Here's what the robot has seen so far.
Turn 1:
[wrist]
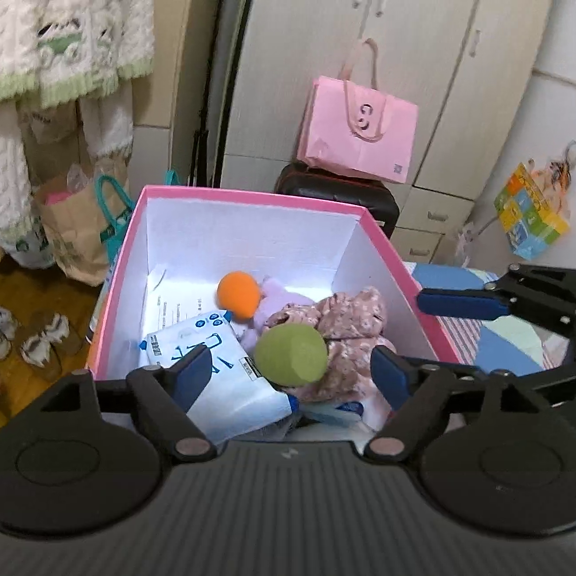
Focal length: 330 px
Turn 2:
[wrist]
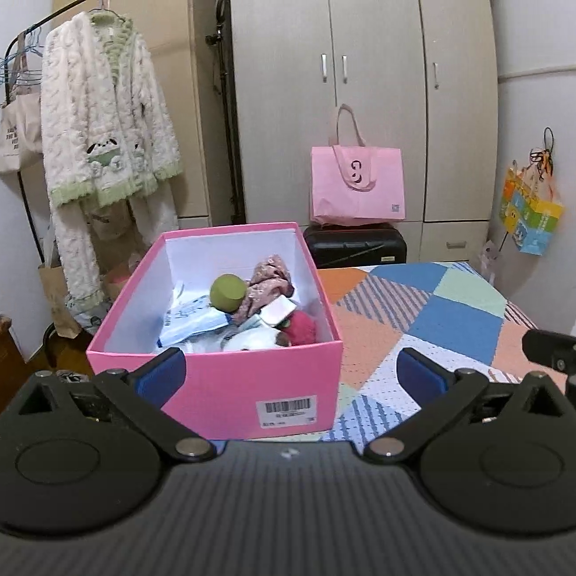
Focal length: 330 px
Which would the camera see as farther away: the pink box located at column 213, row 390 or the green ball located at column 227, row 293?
The green ball.
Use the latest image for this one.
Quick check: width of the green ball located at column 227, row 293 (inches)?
1.5 inches.
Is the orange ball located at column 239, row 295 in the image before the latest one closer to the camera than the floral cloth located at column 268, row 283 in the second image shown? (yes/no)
Yes.
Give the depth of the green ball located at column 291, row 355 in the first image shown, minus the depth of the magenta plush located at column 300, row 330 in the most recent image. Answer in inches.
-6.7 inches.
